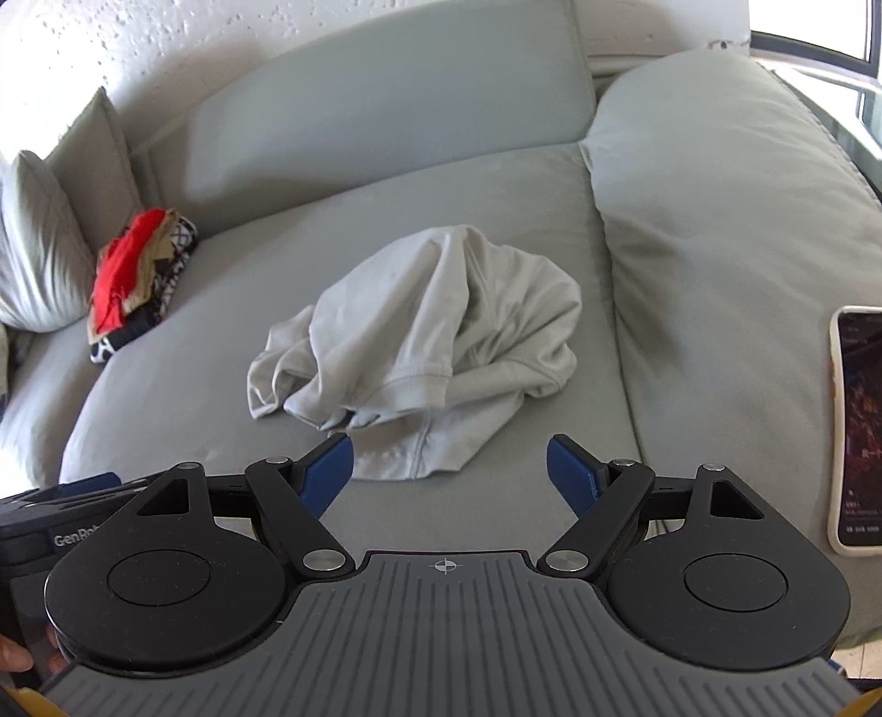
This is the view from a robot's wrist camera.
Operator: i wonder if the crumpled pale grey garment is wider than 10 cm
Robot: yes
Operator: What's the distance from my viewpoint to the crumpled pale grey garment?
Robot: 25.7 cm
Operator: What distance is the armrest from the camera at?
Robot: 26.9 cm
